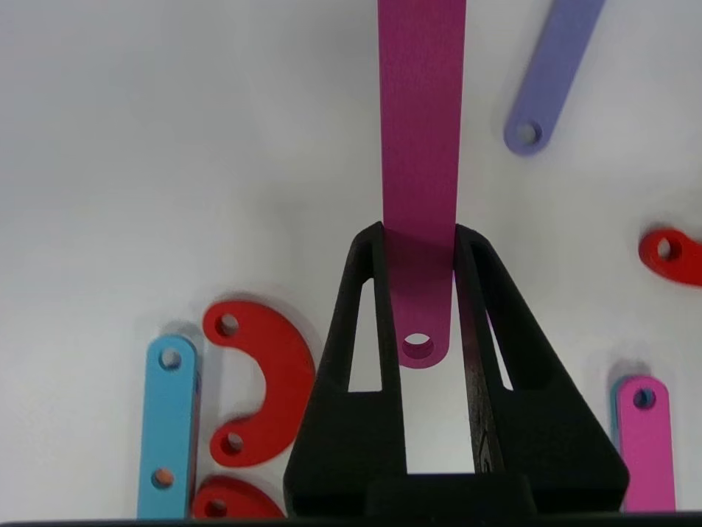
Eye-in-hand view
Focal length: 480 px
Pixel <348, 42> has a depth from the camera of 20.0 centimetres.
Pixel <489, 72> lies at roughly 19.5 centimetres from the camera.
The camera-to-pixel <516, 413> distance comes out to 7.5 centimetres.
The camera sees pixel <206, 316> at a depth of 20.1 centimetres.
